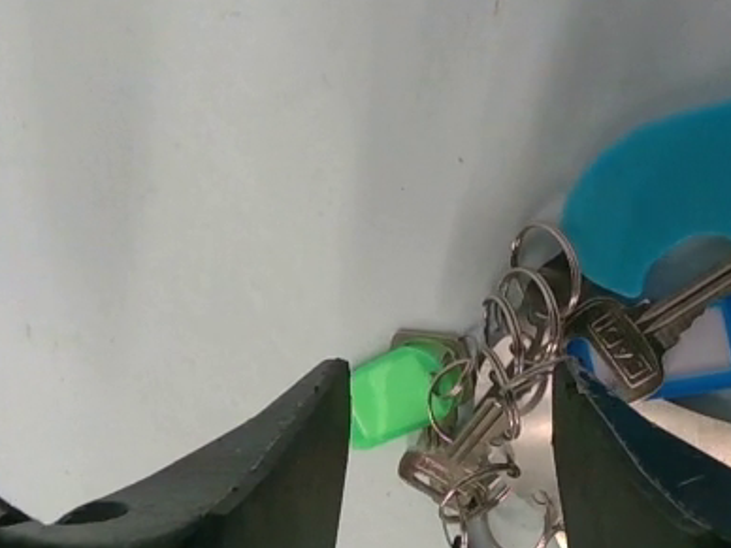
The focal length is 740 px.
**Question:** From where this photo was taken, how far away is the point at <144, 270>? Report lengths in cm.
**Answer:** 24.6 cm

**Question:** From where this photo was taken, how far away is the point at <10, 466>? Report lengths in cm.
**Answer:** 32.8 cm

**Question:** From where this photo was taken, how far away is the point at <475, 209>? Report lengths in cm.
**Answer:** 17.7 cm

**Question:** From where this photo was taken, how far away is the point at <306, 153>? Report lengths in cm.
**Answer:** 19.9 cm

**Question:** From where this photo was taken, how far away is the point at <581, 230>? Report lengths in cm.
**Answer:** 15.7 cm

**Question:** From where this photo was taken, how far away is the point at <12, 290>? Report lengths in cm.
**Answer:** 28.8 cm

